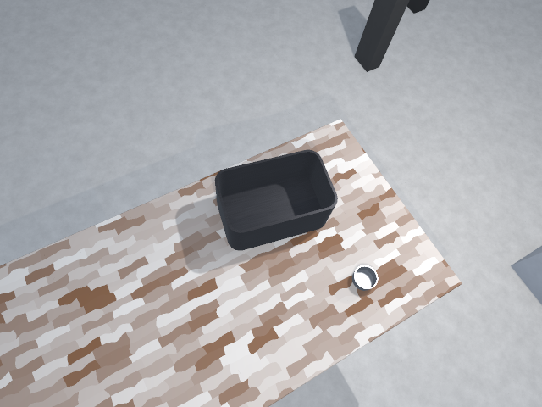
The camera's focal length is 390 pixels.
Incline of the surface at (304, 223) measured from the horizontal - 90 deg
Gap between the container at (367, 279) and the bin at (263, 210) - 159 millimetres
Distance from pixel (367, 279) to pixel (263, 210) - 365 millimetres
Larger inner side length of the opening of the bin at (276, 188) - 298 millimetres
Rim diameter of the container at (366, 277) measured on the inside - 62 millimetres
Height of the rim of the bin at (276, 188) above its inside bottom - 141 millimetres
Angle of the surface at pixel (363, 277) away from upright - 90 deg
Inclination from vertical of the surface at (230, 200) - 90 deg
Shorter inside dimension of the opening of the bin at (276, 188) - 181 millimetres
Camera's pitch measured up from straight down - 25 deg
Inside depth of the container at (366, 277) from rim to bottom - 26 millimetres
